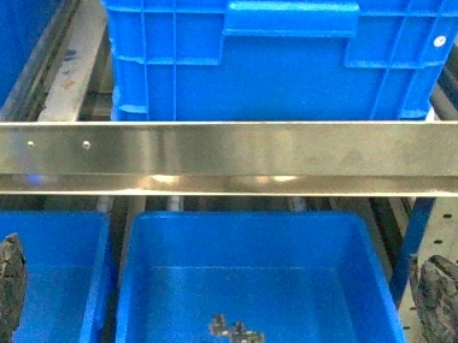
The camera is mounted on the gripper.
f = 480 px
the blue plastic bin at (348, 41) fingertip range:
0.369 m.
the metal rack at (456, 161) depth along approach from the fingertips:
0.314 m.
sideways move to the metal rack at (456, 161):
0.252 m to the right.
